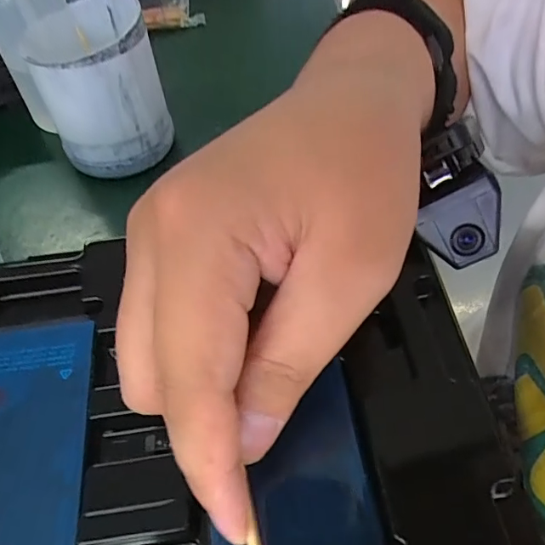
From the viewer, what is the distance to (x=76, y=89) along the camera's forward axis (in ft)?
1.060

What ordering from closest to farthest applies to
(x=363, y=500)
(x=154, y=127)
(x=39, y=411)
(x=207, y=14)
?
(x=363, y=500) < (x=39, y=411) < (x=154, y=127) < (x=207, y=14)

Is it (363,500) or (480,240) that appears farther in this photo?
(480,240)

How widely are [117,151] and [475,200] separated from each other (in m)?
0.272

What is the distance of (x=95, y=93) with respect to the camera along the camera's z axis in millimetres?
326

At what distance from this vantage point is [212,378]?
10.8cm

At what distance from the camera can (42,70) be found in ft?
1.037

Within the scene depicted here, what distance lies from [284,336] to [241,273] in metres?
0.021

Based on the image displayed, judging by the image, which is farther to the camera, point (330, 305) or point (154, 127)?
point (154, 127)

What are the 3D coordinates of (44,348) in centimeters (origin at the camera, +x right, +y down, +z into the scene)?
(-8.3, 2.8, 17.5)

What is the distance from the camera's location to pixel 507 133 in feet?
0.852

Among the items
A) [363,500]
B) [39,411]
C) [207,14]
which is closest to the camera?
[363,500]

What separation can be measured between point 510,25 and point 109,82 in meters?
0.236

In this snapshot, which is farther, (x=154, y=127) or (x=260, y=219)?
(x=154, y=127)

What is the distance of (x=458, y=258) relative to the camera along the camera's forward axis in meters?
0.180

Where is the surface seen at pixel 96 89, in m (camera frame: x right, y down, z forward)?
(-0.114, -0.117, 0.325)

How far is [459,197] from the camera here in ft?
0.567

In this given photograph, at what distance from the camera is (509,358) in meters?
0.256

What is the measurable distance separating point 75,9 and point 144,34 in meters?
0.070

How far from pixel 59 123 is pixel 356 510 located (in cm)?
32.6

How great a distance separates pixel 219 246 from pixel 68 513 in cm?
9.4

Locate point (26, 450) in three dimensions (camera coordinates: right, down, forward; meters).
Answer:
(-0.077, 0.056, 0.150)

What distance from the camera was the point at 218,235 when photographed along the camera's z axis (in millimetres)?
106
